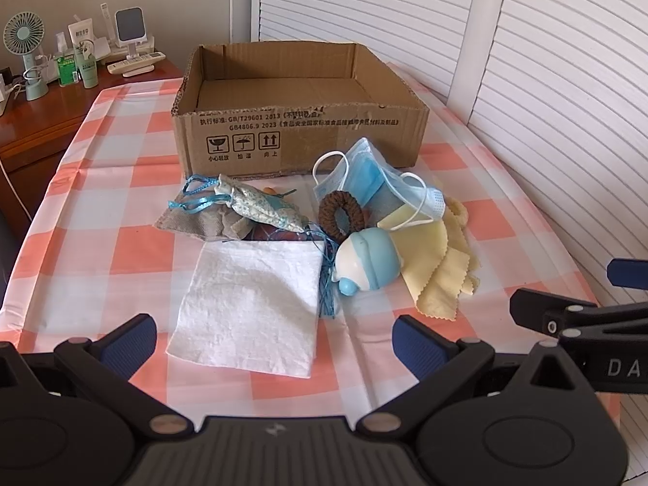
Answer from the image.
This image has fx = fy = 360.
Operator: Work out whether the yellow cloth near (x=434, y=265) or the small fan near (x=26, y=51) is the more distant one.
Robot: The more distant is the small fan.
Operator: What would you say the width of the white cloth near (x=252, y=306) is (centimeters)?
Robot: Around 9.6 cm across.
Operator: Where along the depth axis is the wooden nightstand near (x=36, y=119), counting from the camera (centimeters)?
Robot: 58.7 cm from the camera.
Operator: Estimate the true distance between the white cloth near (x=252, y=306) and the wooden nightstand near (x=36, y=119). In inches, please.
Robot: About 25.1 in apart.
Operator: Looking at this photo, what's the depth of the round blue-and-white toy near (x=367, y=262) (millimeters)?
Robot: It's roughly 245 mm from the lens.
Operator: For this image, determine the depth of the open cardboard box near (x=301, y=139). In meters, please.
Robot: Roughly 0.338 m from the viewpoint.
